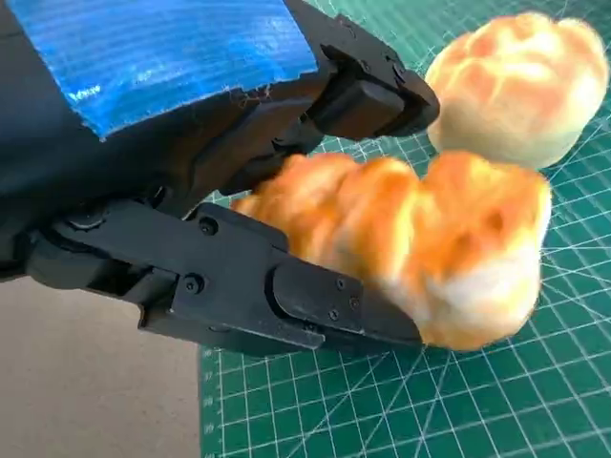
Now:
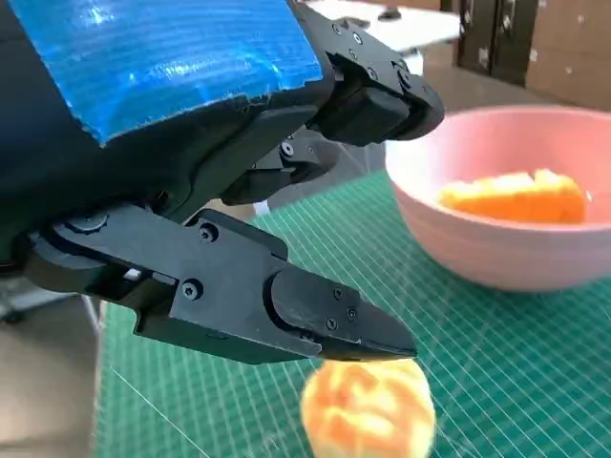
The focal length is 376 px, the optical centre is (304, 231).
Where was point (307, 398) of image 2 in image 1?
[430, 69]
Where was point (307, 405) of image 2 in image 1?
[430, 74]
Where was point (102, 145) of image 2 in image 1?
on the gripper
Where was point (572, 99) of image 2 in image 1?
out of view
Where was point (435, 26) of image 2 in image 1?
out of view
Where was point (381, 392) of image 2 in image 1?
[540, 39]
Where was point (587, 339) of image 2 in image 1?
out of view
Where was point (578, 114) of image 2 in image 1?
out of view
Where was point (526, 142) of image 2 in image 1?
out of view
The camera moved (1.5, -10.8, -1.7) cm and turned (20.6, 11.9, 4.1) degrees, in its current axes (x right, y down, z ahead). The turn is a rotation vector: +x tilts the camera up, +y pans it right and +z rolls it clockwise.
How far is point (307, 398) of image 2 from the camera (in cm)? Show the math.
In image 1: (430, 69)
Lens distortion: small
Corrected for the turn = (430, 69) rotated by (-20.6, -11.9, -4.1) degrees = (335, 212)
Shift in y = 212 - 398 = -186 px
Pixels from centre = 212 - 231 = -19 px
Depth = (focal length * move down - pixels from centre * move ahead) / shift = (376 * (-10.8) - (-19) * (-1.7)) / (-186) = (-4060.8 - 32.3) / (-186) = -4093.1 / (-186) = 22.0 cm
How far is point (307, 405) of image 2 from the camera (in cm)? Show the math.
In image 1: (430, 74)
Lens distortion: small
Corrected for the turn = (430, 74) rotated by (-20.6, -11.9, -4.1) degrees = (335, 216)
Shift in y = 216 - 405 = -189 px
Pixels from centre = 216 - 231 = -15 px
Depth = (focal length * move down - pixels from centre * move ahead) / shift = (376 * (-10.8) - (-15) * (-1.7)) / (-189) = (-4060.8 - 25.5) / (-189) = -4086.3 / (-189) = 21.6 cm
